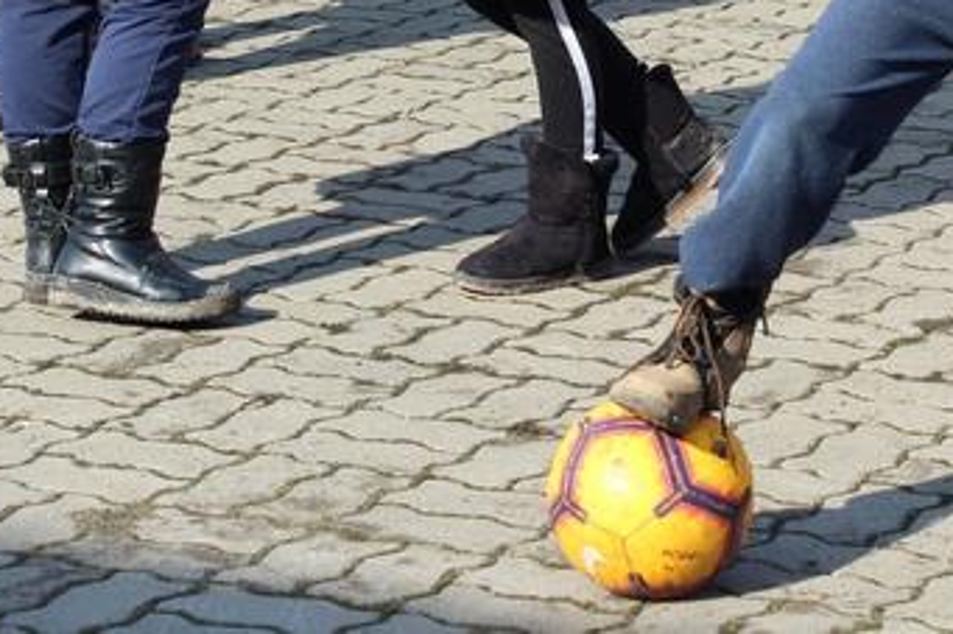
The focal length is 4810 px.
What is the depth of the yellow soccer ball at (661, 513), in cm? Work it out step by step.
Edges: (545, 498), (752, 498)
Physical span ~ 30.5 cm
Span in the image = 752 - 545 = 207 px
Depth = focal length * physical span / span in the image = 4810 * 30.5 / 207 = 708.7 cm
